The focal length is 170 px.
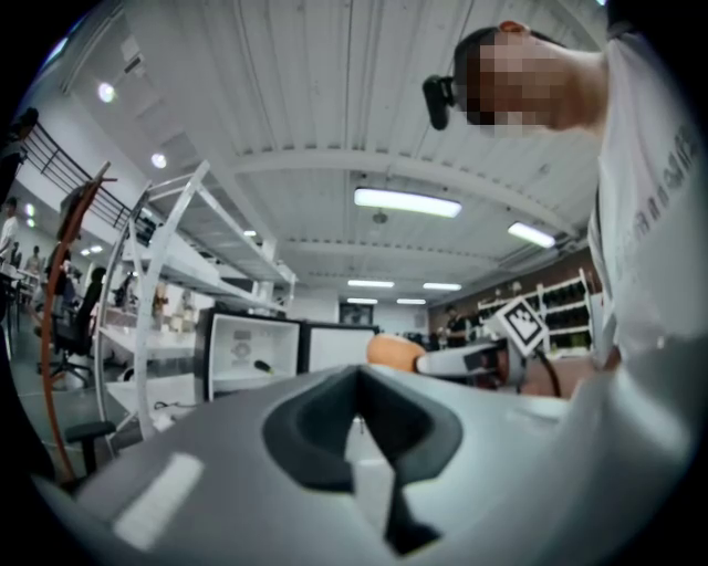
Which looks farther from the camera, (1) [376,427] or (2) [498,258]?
(2) [498,258]

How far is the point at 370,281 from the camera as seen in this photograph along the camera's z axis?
4.750 meters

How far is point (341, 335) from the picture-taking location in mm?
812

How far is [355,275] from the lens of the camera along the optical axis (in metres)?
5.034

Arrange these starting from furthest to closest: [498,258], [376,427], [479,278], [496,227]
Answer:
[479,278]
[498,258]
[496,227]
[376,427]

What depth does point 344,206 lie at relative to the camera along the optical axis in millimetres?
2321

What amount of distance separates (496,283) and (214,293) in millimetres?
6234

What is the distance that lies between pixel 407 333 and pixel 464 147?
16.331ft

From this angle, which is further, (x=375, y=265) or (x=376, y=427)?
(x=375, y=265)

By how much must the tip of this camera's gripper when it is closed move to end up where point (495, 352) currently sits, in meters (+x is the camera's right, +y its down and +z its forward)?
(0.160, 0.030, 0.048)

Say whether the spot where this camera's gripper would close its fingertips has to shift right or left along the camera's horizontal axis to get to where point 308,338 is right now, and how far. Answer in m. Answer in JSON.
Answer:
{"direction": "left", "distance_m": 0.231}

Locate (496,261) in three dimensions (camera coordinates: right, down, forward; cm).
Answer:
(369.2, -58.0, 361.1)

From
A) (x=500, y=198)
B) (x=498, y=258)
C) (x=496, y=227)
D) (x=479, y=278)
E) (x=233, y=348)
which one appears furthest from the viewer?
(x=479, y=278)

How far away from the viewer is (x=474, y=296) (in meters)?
4.807

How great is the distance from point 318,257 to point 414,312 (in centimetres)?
358.8

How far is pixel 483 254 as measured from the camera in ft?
11.200

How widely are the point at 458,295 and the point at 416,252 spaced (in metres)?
2.952

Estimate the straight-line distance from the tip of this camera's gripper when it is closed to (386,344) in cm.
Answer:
10.3

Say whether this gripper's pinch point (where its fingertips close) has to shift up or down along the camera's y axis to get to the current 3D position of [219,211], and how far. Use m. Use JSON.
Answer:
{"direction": "up", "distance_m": 0.504}

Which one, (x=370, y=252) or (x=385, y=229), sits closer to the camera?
(x=385, y=229)

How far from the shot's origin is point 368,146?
138.9 centimetres

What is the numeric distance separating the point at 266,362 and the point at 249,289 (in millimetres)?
4605

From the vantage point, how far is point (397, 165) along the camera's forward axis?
56.30 inches

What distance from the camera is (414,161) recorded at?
4.795 feet

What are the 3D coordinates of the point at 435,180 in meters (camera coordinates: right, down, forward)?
(0.857, -1.114, 1.533)

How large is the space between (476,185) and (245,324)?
8.189ft

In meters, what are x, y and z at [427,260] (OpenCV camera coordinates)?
(1.719, -0.556, 3.797)
